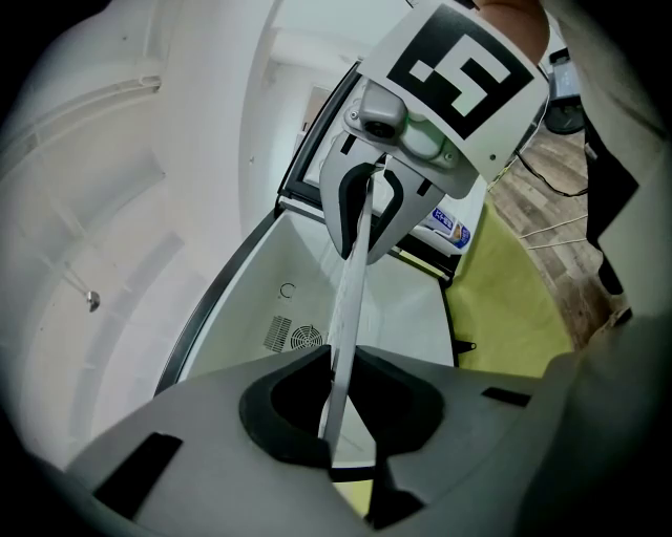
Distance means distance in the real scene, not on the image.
### Let me check the distance from the spot at pixel (308, 179) to the spot at pixel (438, 175).
25.1 cm

### In this photo, does the spot at pixel (441, 265) lie less than 73 cm from the point the shot was taken from?
Yes

### How much farther off is the spot at pixel (216, 228) than the spot at pixel (206, 365)?
204.3 cm

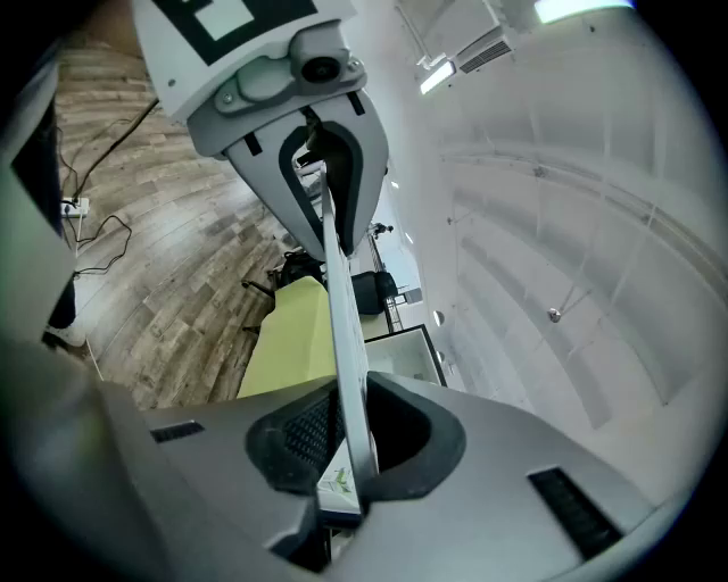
### Let me check the distance from the spot at pixel (410, 175) to the spot at pixel (466, 333).
473.4 cm

### In this photo, does the spot at pixel (419, 314) lie less than 800 cm from the point the shot was taken from?
Yes

### How much farther off is the spot at pixel (433, 184) than the spot at pixel (499, 159)?
177.1 cm

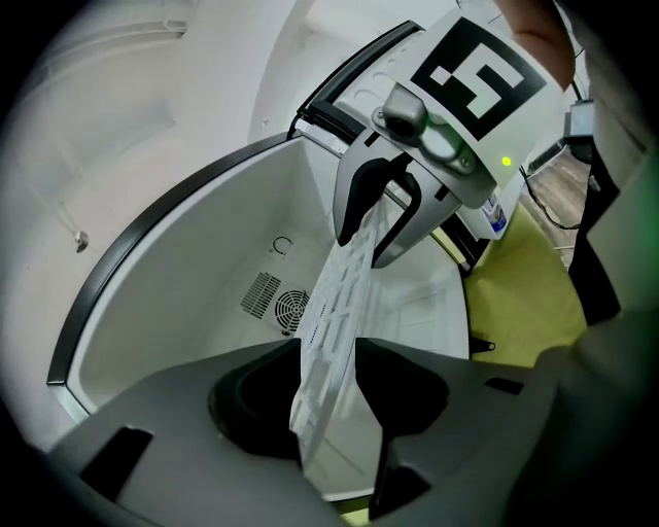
### Let me check the distance from the spot at pixel (202, 261) to the spot at pixel (267, 276).
16.4 cm

### In this photo, does the spot at pixel (440, 261) lie less than 14 cm from the point the shot was taken from?
No

### How much farther off is the spot at pixel (224, 198) than the spot at pixel (448, 208)?
3.6 cm

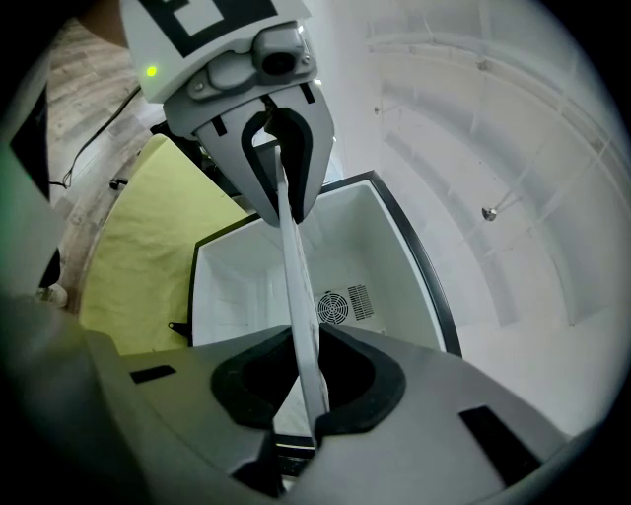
### Let me check the distance from the spot at pixel (280, 283) to the spot at pixel (292, 277).
38.1 cm

### In this photo, does the spot at pixel (280, 283) lie less than 100 cm from the point the shot was taken from?
Yes

### How much farther off is the spot at pixel (392, 121) than the spot at pixel (292, 277)?
237.6 cm

